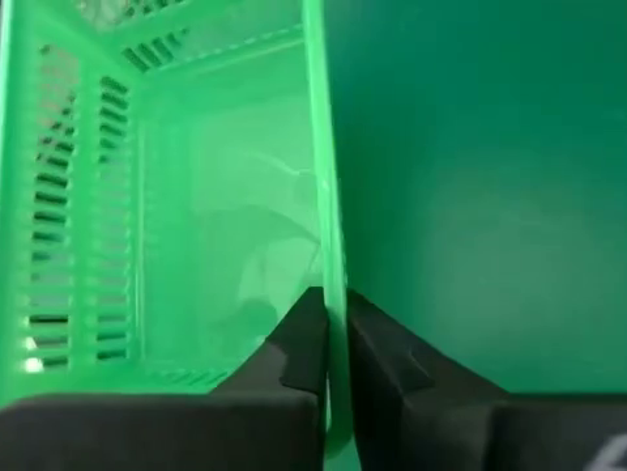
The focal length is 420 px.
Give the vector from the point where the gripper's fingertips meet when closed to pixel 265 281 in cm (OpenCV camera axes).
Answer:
(-2.4, -0.1, 5.8)

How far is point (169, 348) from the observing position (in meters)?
0.174

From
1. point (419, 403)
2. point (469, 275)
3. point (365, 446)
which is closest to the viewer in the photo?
point (419, 403)

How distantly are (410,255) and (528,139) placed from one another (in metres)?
0.061

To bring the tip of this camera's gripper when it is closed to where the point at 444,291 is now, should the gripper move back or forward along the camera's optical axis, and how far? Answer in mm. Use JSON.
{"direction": "forward", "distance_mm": 43}

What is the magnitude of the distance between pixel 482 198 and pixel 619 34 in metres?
0.078

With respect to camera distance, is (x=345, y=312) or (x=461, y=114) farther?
(x=461, y=114)

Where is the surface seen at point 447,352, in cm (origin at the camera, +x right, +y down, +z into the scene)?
(4.6, 4.0, 14.6)

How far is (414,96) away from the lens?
0.601 ft

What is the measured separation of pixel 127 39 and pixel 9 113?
65mm

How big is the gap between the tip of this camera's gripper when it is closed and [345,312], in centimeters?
1.9

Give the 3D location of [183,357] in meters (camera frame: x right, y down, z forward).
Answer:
(-0.053, 0.050, 0.171)

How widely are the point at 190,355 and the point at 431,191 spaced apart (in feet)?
0.383

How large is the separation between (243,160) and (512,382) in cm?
13.1

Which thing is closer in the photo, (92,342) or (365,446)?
(365,446)

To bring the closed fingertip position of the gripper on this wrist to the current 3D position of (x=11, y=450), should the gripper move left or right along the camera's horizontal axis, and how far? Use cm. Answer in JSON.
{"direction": "left", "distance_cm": 3.1}

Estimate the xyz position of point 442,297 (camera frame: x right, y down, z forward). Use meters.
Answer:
(0.046, 0.022, 0.152)

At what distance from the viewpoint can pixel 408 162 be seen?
174 mm

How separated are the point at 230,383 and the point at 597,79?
16.9 cm

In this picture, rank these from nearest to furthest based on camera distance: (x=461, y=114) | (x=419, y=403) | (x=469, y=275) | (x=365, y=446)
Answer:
(x=419, y=403) < (x=365, y=446) < (x=469, y=275) < (x=461, y=114)

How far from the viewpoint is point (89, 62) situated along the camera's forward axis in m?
0.177

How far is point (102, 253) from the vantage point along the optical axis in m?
0.170

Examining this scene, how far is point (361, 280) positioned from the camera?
16.6cm

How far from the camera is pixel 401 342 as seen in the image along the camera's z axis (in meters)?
0.074

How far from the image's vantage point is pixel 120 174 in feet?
0.604

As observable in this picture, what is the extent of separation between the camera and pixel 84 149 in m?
0.169

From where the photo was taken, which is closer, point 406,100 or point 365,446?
point 365,446
